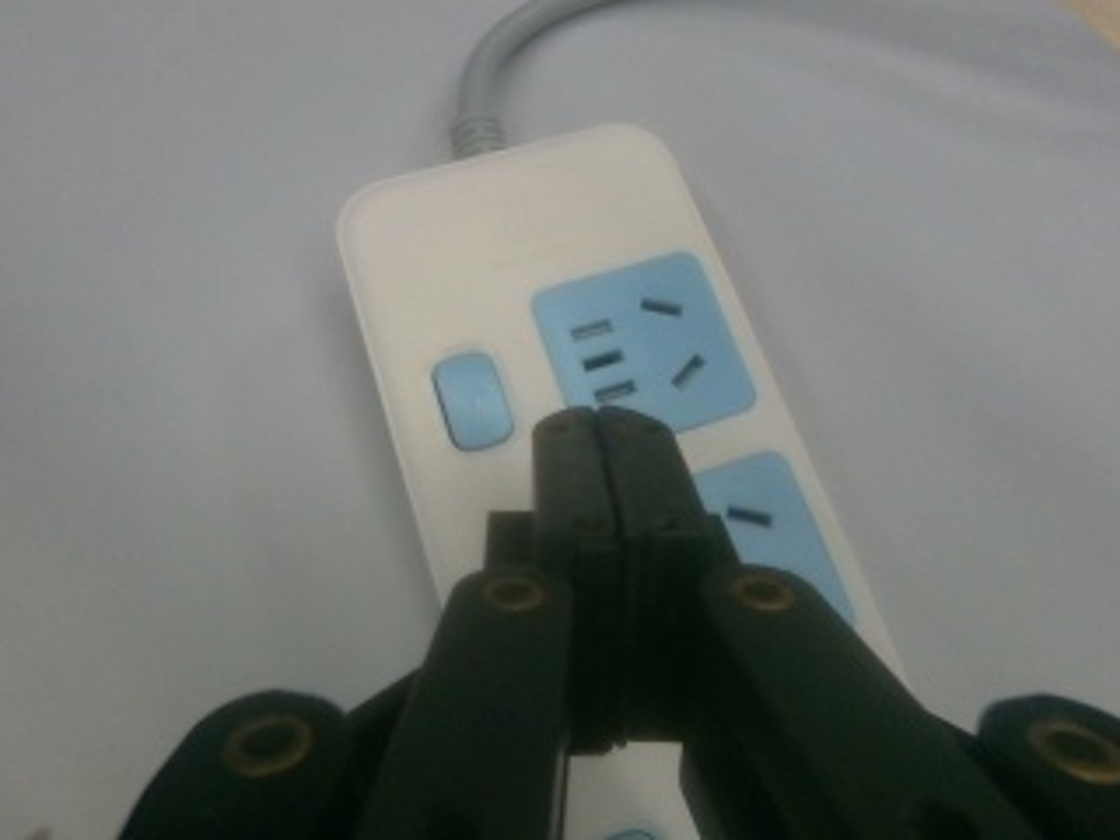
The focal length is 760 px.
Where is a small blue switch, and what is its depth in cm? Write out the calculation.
Position in the image: (470, 386)
Endpoints: (457, 354), (488, 447)
Size in pixels = √((488 - 457)² + (447 - 354)²) = 98 px
True size ≈ 1.8 cm
Distance = focal length · true size / size in pixels = 760 · 1.8 / 98 = 14.0 cm
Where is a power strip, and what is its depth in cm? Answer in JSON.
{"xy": [547, 302], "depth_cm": 14.4}
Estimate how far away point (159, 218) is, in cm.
18.0
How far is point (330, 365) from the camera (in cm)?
17.1
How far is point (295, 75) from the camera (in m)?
0.194
